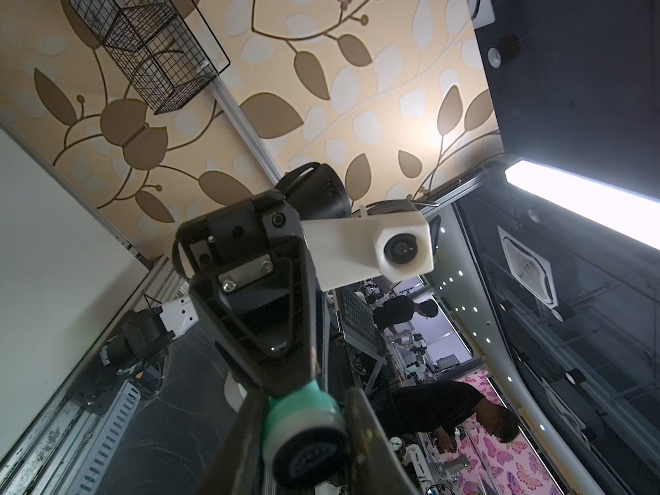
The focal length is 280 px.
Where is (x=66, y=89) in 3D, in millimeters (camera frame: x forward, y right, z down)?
(559, -585, -328)

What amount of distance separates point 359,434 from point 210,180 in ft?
2.371

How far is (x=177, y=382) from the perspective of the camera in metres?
0.607

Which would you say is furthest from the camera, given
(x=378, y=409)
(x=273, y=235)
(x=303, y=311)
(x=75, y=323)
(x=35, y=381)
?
(x=378, y=409)

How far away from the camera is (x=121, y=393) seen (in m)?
0.487

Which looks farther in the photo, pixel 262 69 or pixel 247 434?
pixel 262 69

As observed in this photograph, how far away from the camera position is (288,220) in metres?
0.171

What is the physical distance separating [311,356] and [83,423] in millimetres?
552

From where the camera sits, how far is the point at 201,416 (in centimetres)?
62.4

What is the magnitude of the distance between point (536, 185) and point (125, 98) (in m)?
0.898

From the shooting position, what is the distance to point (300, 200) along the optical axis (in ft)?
0.847

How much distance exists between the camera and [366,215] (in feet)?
0.662

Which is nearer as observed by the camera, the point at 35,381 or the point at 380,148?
the point at 35,381

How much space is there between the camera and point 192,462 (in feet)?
1.812

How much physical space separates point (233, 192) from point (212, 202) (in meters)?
0.064

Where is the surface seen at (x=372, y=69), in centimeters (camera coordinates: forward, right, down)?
(61.7, 9.0, -36.7)

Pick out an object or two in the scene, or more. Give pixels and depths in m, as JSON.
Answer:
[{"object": "stamp", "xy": [303, 424], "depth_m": 0.080}]

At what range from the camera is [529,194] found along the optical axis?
623mm
